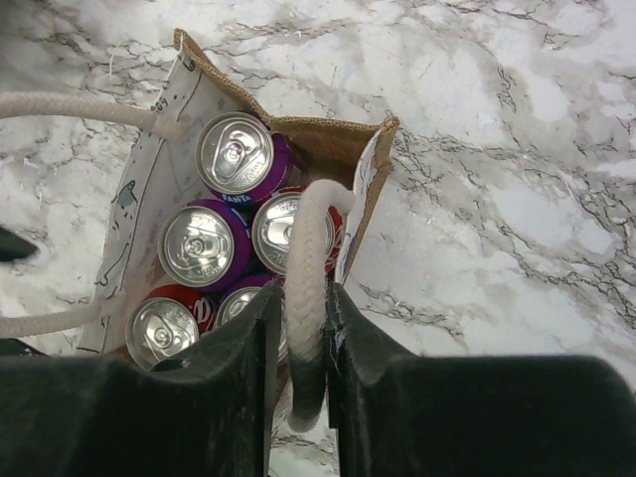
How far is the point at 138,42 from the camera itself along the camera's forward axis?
15.09 inches

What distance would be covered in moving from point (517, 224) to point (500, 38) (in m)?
0.164

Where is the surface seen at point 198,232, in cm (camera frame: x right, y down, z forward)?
(-8.1, -0.6, 25.9)

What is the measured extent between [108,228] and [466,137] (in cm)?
29.2

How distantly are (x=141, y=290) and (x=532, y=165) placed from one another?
1.090 feet

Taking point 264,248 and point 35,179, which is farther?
point 35,179

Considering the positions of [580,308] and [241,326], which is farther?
[580,308]

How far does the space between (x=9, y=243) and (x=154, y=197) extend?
0.135 m

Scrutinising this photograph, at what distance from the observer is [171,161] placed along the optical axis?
0.262 meters

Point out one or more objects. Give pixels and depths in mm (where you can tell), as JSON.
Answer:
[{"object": "tabletop", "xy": [517, 199], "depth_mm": 342}, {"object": "bag", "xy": [333, 139]}]

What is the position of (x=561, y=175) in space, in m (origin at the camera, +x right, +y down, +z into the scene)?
(0.210, -0.056, 0.336)

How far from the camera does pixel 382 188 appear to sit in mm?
357

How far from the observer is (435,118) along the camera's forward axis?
1.145ft

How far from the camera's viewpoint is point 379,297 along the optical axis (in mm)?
360

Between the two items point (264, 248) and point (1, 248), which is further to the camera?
point (264, 248)

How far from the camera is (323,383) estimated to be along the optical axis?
0.124m

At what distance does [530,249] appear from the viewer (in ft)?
1.121

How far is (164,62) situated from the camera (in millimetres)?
381
